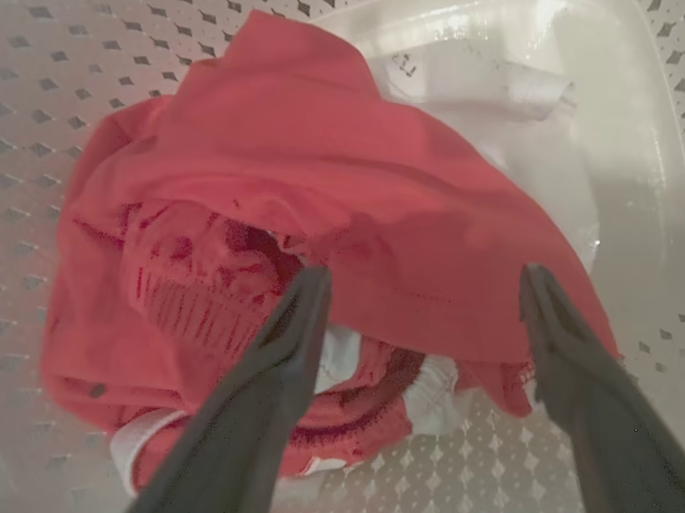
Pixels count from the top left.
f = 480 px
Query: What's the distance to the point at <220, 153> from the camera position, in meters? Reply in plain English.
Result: Measured from the camera, the point at <220, 153> is 0.170 m away.
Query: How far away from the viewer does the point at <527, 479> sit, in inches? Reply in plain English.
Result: Looking through the camera, the point at <527, 479> is about 7.2 in away.
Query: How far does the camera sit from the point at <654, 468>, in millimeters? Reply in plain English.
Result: The point at <654, 468> appears at a camera distance of 57 mm.
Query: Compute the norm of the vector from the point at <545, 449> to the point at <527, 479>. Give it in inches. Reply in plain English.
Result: The distance from the point at <545, 449> to the point at <527, 479> is 0.6 in.
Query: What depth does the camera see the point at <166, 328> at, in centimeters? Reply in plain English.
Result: Seen from the camera, the point at <166, 328> lies at a depth of 18.0 cm.
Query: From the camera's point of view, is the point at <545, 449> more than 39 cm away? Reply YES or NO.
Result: NO
